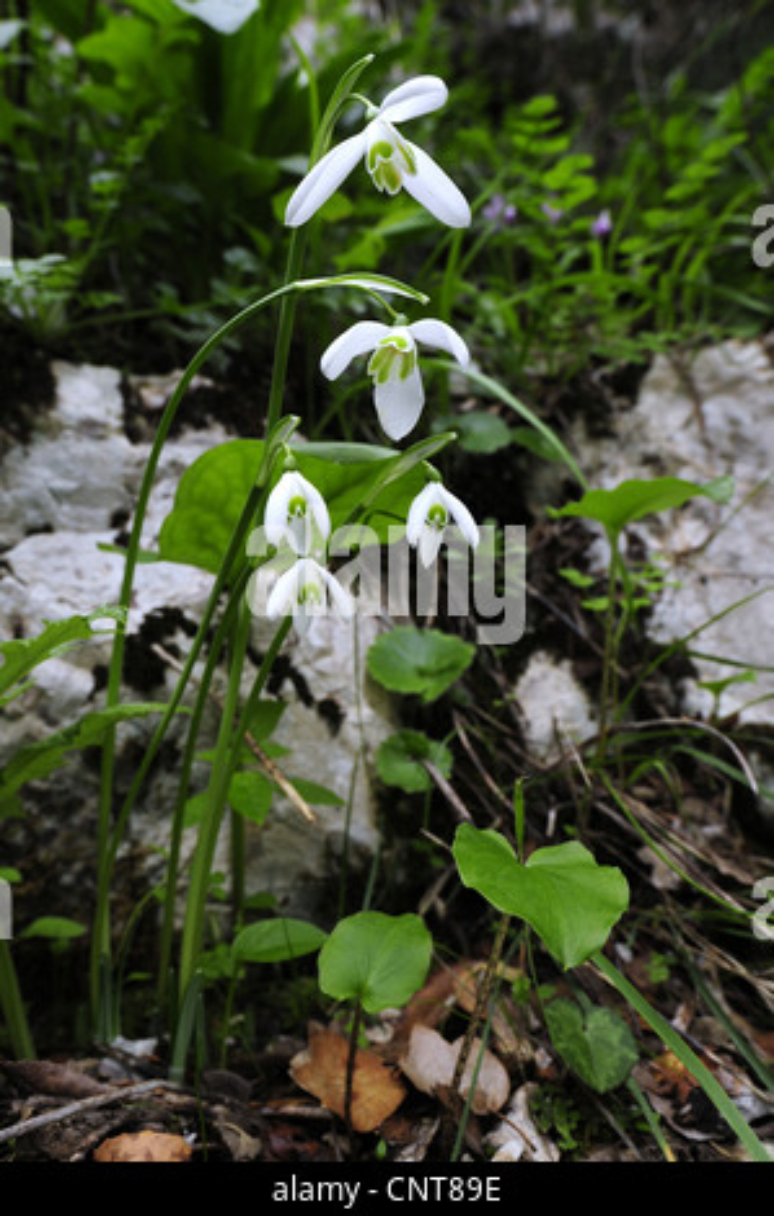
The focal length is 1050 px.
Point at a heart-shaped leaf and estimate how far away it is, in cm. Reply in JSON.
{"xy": [317, 464], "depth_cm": 22.3}
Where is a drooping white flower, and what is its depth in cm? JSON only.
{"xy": [387, 159], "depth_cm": 19.4}
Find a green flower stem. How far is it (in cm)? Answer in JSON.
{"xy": [185, 790], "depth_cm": 24.1}
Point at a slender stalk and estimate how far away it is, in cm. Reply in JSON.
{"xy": [117, 666], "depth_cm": 24.9}
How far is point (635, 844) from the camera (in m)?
0.308
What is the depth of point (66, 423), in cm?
34.0
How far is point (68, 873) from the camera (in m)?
0.284
